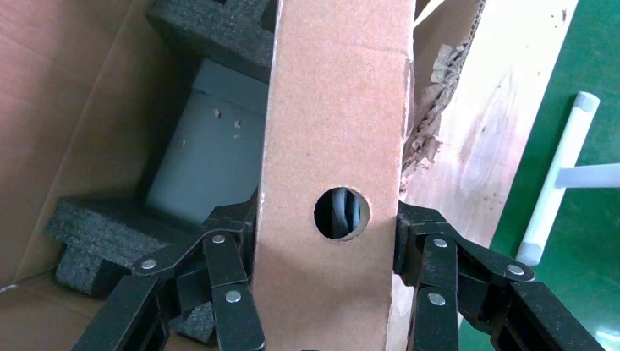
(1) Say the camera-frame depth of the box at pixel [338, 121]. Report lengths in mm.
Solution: 133
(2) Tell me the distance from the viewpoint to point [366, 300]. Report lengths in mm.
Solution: 133
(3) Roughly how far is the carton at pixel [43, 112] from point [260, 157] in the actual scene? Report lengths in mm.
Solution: 243
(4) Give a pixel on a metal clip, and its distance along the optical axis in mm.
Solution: Not in view.
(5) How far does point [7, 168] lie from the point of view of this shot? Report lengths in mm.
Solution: 297
